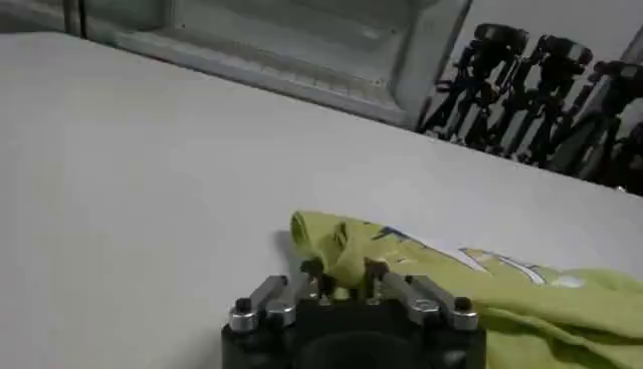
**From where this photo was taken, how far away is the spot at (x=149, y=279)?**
In this image, the depth of the spot at (x=149, y=279) is roughly 182 mm.

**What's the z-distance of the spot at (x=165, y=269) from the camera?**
The distance from the camera to the spot at (x=165, y=269) is 191 mm.

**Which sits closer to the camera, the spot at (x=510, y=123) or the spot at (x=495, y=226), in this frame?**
Comparing the spot at (x=510, y=123) with the spot at (x=495, y=226), the nearer to the camera is the spot at (x=495, y=226).

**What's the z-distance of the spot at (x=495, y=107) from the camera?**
The depth of the spot at (x=495, y=107) is 1197 mm.

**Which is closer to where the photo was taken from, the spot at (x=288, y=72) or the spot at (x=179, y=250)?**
Of the spot at (x=288, y=72) and the spot at (x=179, y=250), nearest the camera position is the spot at (x=179, y=250).

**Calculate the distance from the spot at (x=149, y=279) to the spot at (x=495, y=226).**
distance from the spot at (x=149, y=279) to the spot at (x=495, y=226) is roughly 343 mm

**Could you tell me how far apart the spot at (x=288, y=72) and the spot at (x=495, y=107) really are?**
Taking depth into account, the spot at (x=288, y=72) and the spot at (x=495, y=107) are 753 mm apart.

